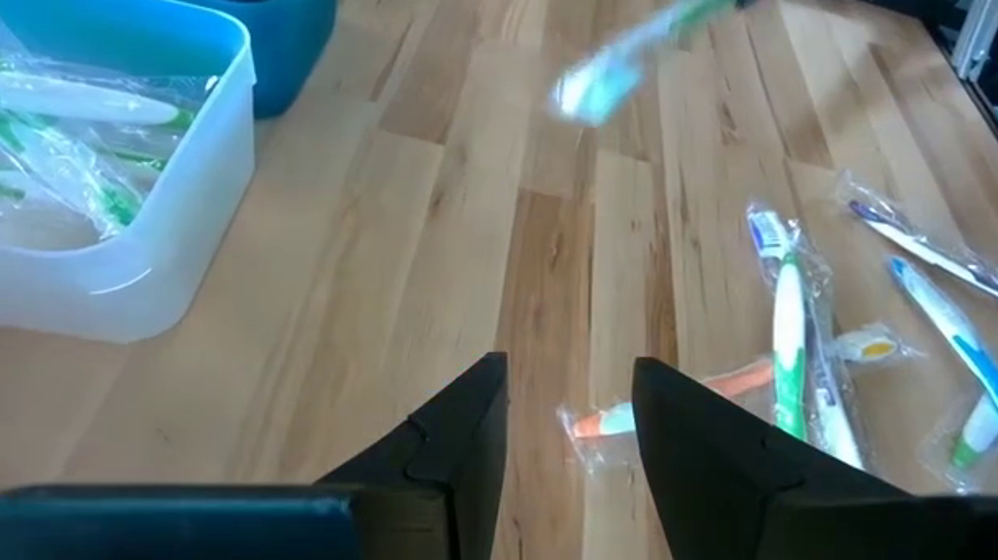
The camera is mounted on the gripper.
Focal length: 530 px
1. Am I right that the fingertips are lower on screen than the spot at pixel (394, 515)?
No
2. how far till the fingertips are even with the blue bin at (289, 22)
181 millimeters
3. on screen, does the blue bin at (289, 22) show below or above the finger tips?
Above
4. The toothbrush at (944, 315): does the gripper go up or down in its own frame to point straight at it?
Down
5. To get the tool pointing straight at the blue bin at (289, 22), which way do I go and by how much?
Left: 122 millimeters, then up: 93 millimeters
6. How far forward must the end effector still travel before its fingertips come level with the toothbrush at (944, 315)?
187 millimeters
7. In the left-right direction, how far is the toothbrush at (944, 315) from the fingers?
Right: 232 millimeters
